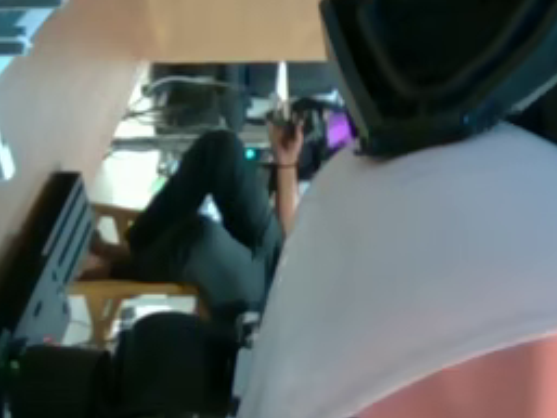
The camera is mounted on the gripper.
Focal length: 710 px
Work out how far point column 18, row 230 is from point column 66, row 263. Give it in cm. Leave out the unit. 5.0
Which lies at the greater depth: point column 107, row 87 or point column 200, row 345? point column 107, row 87
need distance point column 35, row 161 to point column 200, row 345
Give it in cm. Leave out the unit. 22.5
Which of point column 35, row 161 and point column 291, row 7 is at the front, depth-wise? point column 35, row 161
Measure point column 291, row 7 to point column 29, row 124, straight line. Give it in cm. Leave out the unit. 43.5
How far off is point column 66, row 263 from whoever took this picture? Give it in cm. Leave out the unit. 54.5
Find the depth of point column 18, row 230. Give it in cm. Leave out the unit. 51.1
